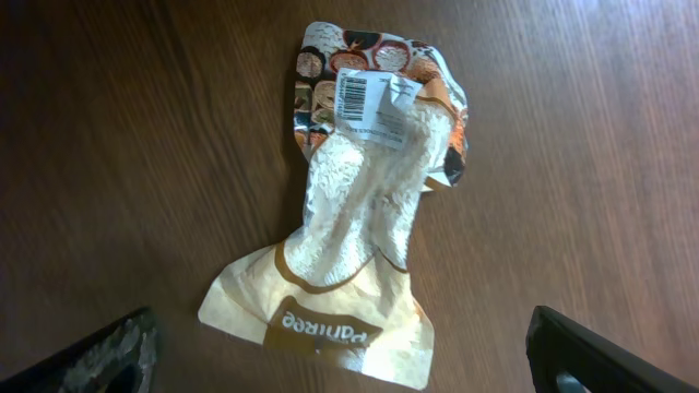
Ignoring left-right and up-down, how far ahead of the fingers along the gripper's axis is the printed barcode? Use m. 0.134
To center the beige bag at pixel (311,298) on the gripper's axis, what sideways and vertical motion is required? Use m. left: 0.021, then down: 0.069
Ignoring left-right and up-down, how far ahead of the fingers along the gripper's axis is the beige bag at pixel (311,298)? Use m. 0.090
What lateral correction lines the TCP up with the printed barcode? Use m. right: 0.003
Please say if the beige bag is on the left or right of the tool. left
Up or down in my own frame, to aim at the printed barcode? up
